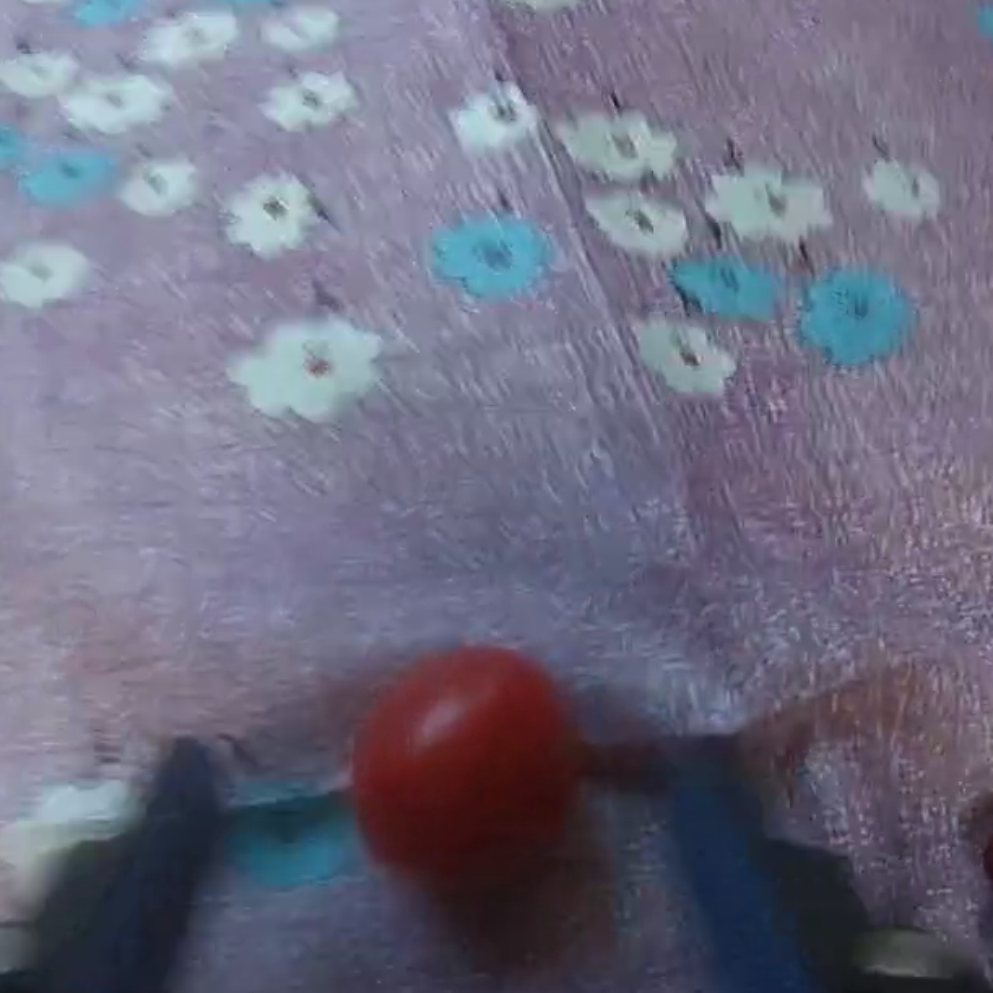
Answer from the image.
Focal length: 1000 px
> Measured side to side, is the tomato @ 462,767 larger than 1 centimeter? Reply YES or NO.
YES
